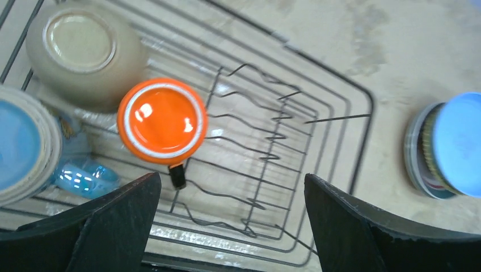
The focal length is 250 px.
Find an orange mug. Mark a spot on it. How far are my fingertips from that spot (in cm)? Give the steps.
Where the fingertips would meet: at (231, 177), depth: about 14.8 cm
Orange mug: at (162, 121), depth: about 22.9 cm
Ahead = object depth - fingertip depth = 22.9 - 14.8 = 8.1 cm
Right of the fingertips: about -6.9 cm
Down from the fingertips: about -3.9 cm
Distance = sqrt(ahead^2 + right^2 + down^2) = sqrt(8.1^2 + (-6.9)^2 + (-3.9)^2) = 11.3 cm
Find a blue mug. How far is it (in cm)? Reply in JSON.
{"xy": [23, 142], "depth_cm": 16.5}
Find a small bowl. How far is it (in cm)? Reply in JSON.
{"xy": [85, 49], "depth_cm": 22.4}
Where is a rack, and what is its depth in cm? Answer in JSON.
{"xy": [363, 144], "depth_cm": 45.7}
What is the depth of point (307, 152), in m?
0.414
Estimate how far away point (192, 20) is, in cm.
34.9
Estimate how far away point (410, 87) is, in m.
0.512
